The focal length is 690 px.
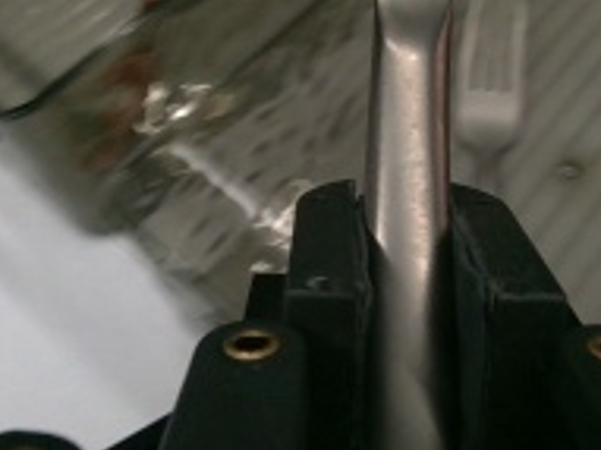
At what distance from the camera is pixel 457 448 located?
8.1 centimetres

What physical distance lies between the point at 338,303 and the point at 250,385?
1.5 centimetres

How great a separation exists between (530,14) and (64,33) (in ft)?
0.636

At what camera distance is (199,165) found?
0.252 m

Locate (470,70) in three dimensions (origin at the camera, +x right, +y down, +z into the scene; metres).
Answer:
(0.065, -0.059, 0.257)

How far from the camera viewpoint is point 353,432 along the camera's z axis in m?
0.077

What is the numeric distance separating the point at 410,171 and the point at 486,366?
33mm

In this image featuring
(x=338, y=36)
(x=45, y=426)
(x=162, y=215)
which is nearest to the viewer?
(x=45, y=426)

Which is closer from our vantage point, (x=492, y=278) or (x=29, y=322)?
(x=492, y=278)

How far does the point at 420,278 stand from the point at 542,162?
0.570ft

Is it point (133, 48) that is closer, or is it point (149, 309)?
point (133, 48)

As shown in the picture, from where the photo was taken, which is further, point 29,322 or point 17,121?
point 29,322

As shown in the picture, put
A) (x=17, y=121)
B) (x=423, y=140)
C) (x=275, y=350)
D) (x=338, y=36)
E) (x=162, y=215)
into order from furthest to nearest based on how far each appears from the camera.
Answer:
(x=338, y=36) > (x=162, y=215) > (x=17, y=121) > (x=423, y=140) > (x=275, y=350)

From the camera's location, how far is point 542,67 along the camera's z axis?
0.862 feet

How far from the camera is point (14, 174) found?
25.6 centimetres

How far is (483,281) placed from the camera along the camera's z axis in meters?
0.076

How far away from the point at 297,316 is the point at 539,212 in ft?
0.594

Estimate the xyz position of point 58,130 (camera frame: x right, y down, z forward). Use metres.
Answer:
(-0.067, -0.026, 0.190)

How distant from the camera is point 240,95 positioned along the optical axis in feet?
0.828

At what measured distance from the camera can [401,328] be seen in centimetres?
8.6

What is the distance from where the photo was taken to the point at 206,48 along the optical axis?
0.217 m

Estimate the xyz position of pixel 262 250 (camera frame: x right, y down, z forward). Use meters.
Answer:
(-0.012, 0.008, 0.236)

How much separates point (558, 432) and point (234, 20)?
0.180 meters
